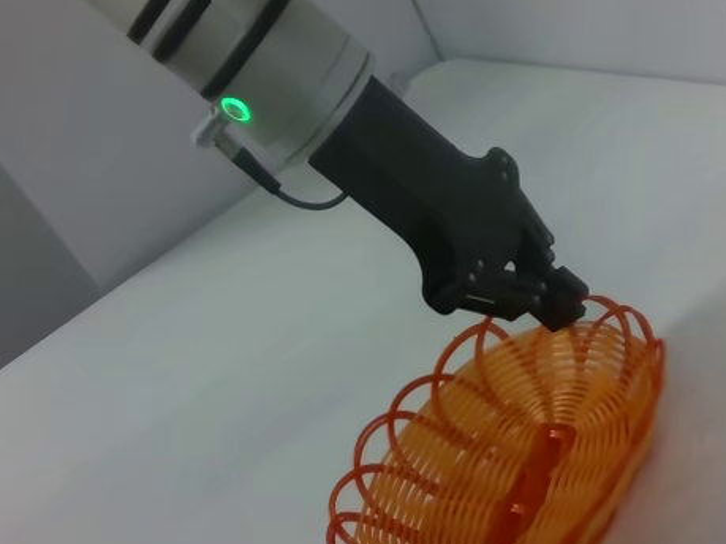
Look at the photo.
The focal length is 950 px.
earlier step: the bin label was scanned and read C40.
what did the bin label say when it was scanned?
it said C40
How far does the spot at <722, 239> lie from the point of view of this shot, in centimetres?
50.9 centimetres.
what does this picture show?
a black robot gripper at the edge of an orange woven basket on a white surface.
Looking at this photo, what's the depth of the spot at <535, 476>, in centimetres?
41.6 centimetres.
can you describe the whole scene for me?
a robot arm with a black gripper reaches down to the rim of an orange woven basket with looped edges. the basket is on a plain white surface, with pale grey walls behind it. a small green ring is glowing on the arm, near a cable that's plugged in.
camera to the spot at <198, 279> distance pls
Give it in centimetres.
81.1 centimetres.
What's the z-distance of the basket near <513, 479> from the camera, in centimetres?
41.9 centimetres.
